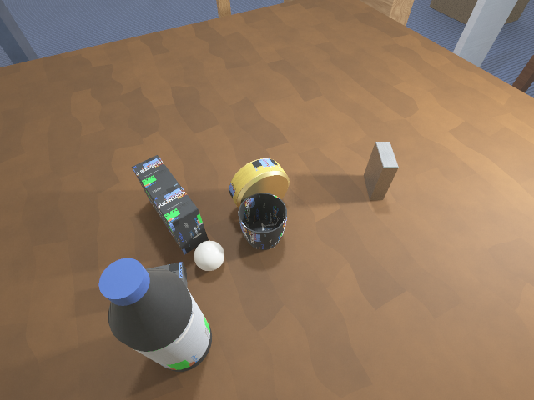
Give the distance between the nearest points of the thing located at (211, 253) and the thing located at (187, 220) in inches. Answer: 0.5 inches
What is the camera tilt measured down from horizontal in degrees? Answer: 53°
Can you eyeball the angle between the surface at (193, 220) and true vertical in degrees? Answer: 0°
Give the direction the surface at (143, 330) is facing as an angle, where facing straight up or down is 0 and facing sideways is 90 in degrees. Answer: 62°
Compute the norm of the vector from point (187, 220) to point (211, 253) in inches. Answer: 2.0 inches
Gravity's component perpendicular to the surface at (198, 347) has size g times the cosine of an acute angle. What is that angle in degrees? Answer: 90°
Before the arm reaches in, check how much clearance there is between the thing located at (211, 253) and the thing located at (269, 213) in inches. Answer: 1.3 inches
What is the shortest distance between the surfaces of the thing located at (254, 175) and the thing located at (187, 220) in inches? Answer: 2.1 inches
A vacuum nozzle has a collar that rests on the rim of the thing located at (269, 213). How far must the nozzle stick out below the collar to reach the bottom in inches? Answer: 2.2 inches
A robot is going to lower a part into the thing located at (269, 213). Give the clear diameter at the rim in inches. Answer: 2.4 inches
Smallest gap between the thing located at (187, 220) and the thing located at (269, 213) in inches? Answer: 1.9 inches
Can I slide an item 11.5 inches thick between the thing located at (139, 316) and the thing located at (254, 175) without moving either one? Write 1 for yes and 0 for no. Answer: 0
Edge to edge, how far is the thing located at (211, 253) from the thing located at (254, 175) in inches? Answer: 2.3 inches
